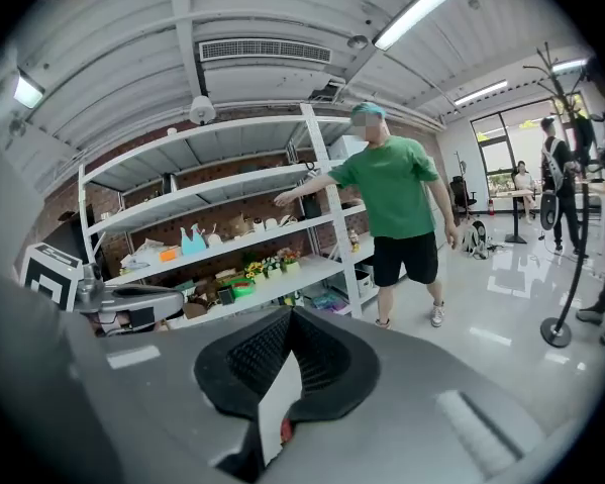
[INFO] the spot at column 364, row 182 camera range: 87 centimetres
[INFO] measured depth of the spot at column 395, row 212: 79 centimetres
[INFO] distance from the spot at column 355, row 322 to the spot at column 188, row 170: 179 centimetres
